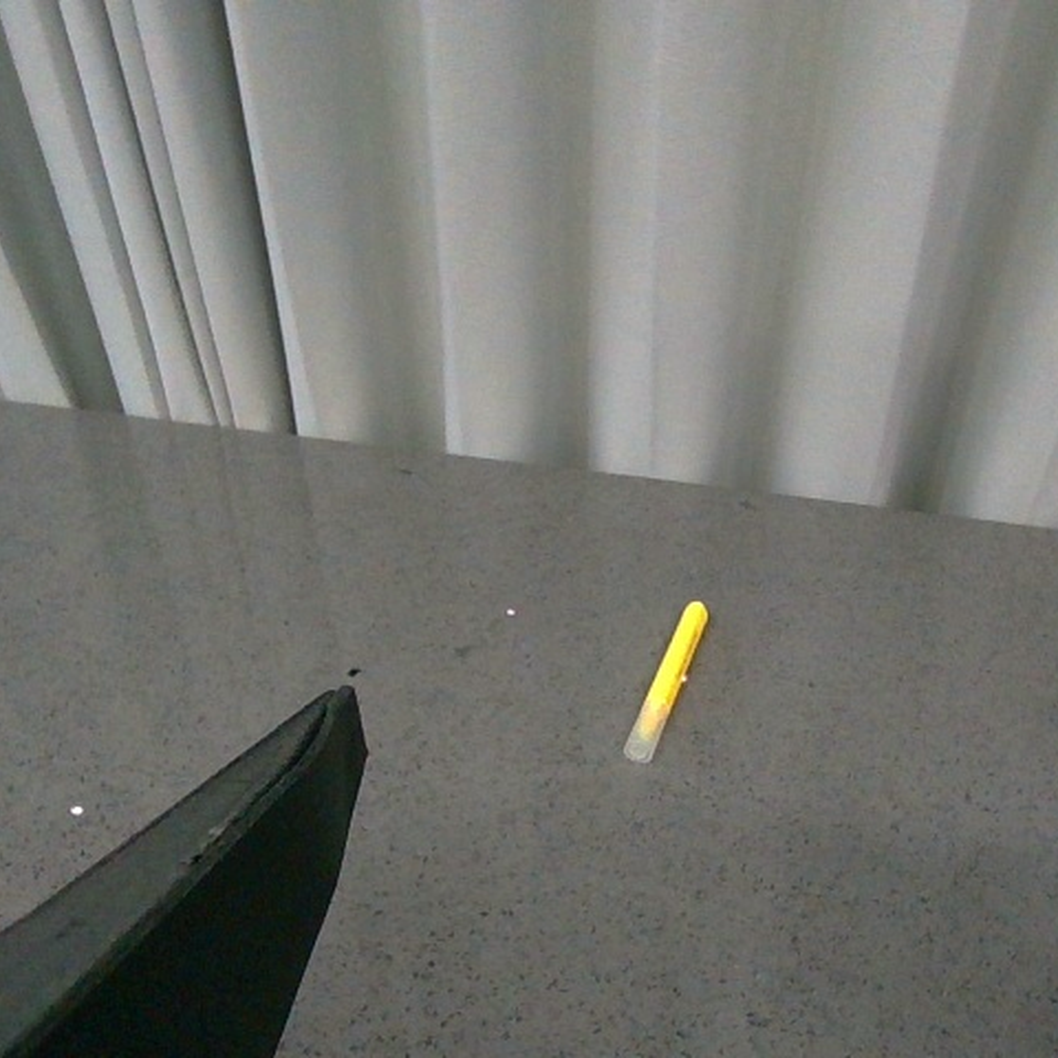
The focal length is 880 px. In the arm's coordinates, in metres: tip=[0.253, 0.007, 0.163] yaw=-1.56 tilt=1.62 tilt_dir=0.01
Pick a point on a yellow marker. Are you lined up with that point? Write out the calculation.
Yellow marker: at (671, 682)
Spot straight below the gripper: below the picture
Error right in the picture ≈ 0.021 m
Error up in the picture ≈ 0.325 m
Picture right, in the arm's axes = (cos(yaw), sin(yaw)) = (cos(-1.56), sin(-1.56)) = (0.011, -1.000)
Picture up, in the arm's axes = (-sin(yaw), cos(yaw)) = (1.000, 0.011)
Move = error right · picture right + error up · picture up = 0.021 · (0.011, -1.000) + 0.325 · (1.000, 0.011) = (0.325, -0.017) m
Target = tip + move = (0.253, 0.007) + (0.325, -0.017) = (0.578, -0.010) m
Distance to move = √(0.325² + (-0.017)²) = 0.325 m
Lined up (within 0.02 m)? 0.325 ≥ 0.02, so no
